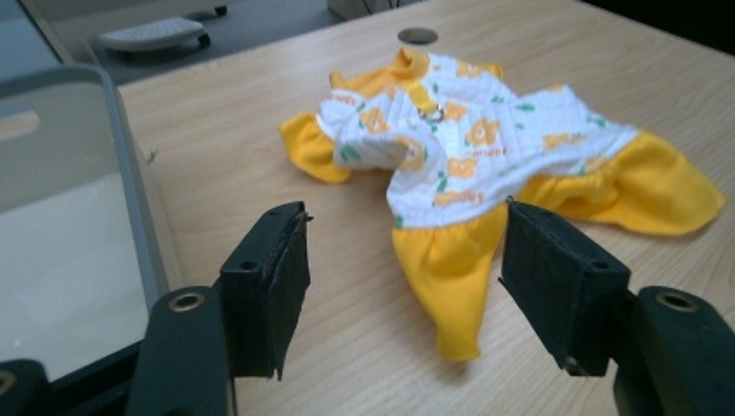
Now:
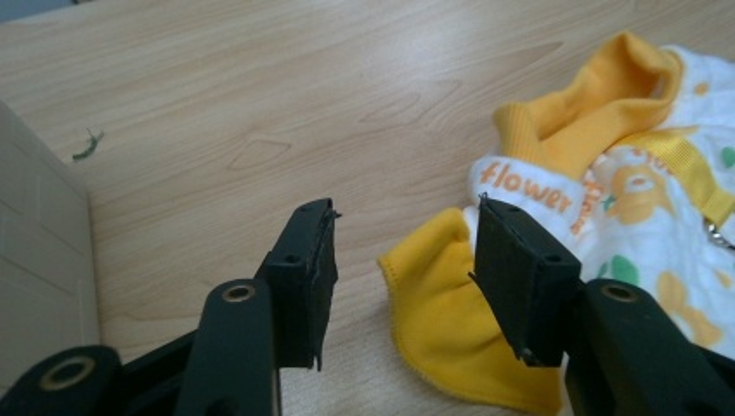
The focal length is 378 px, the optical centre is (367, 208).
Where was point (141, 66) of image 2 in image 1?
[176, 115]
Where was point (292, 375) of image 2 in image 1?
hidden
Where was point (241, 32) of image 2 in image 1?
[237, 93]
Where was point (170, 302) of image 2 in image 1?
[208, 223]
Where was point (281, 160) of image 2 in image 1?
[265, 156]
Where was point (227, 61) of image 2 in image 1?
[230, 109]
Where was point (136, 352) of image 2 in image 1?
[191, 244]
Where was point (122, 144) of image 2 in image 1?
[170, 155]
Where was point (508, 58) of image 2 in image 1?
hidden
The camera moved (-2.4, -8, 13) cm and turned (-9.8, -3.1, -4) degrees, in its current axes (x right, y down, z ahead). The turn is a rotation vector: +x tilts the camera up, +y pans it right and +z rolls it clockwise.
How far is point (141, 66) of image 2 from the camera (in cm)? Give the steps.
Same point in image 1: (176, 115)
Lens distortion: small
Without the rotation = (176, 115) rotated by (9.8, 3.1, 4) degrees = (200, 33)
Shift in x = 200 - 141 = 59 px
Pixels from centre = 200 - 367 = -167 px
Depth = (focal length * move right - pixels from centre * move ahead) / shift = (378 * (-2.4) - (-167) * 13) / 59 = (-907.2 - (-2171)) / 59 = 1263.8 / 59 = 21.4 cm
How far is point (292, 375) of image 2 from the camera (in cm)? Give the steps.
Same point in image 1: hidden, so can't triangulate
Depth: about 12.9 cm
